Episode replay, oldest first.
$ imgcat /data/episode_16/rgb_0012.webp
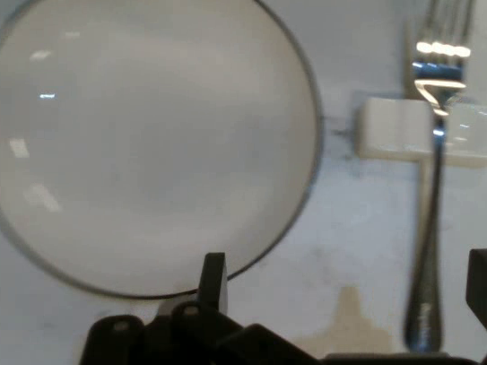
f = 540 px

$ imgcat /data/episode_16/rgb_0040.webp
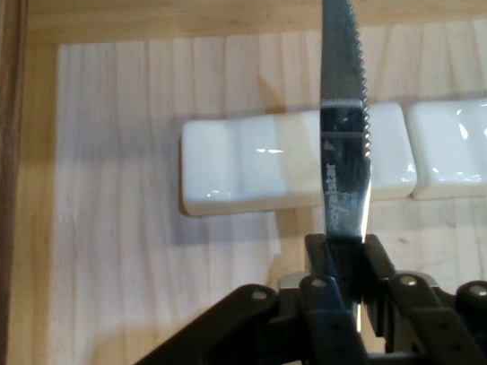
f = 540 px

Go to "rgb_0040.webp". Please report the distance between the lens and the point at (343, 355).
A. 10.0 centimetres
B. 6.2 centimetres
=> A
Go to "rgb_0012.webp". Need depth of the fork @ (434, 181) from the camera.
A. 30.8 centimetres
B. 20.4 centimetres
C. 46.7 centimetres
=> A
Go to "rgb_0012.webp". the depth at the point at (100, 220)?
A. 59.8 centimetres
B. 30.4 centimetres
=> B
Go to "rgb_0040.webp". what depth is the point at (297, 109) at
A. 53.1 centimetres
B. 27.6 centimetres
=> B
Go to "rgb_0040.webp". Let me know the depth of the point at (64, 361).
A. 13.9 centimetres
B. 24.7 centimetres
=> B
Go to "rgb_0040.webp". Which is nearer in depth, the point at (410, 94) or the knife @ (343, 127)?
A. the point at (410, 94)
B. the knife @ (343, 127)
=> B
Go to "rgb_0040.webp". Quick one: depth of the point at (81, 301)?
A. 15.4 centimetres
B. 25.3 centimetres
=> B
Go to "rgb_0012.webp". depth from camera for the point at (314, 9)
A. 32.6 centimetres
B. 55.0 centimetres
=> A
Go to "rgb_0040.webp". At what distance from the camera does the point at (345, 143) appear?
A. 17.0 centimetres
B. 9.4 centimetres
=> A
